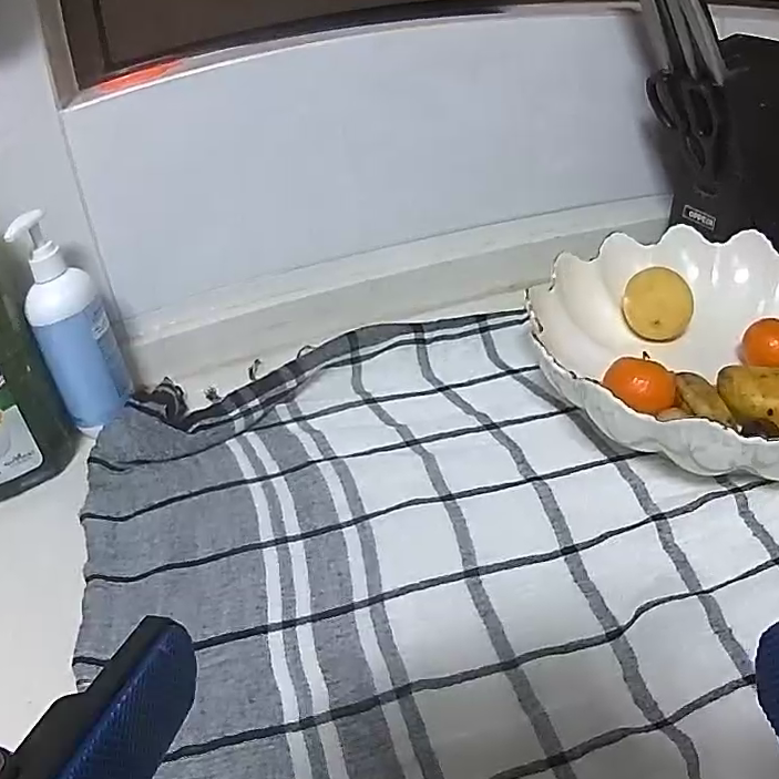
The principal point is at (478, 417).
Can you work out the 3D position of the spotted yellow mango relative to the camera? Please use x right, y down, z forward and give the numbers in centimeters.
(18.7, -2.2, 40.3)
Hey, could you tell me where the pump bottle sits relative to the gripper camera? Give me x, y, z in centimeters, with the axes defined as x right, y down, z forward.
(-29.4, -7.1, 43.6)
